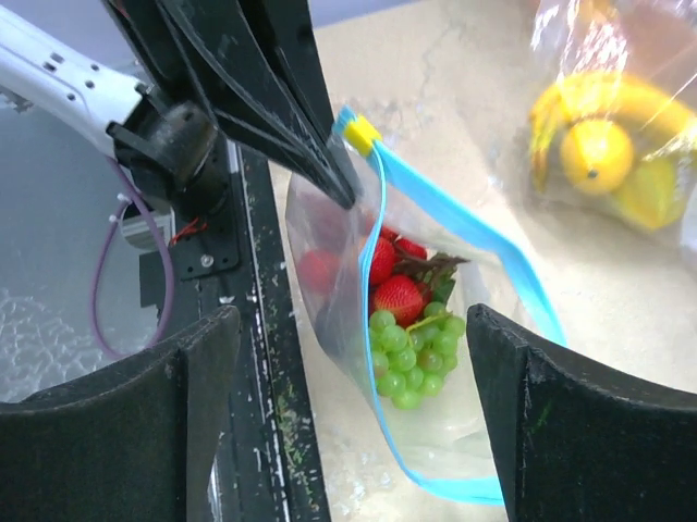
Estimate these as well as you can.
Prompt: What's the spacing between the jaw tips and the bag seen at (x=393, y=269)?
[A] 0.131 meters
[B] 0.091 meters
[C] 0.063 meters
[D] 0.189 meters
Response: [D]

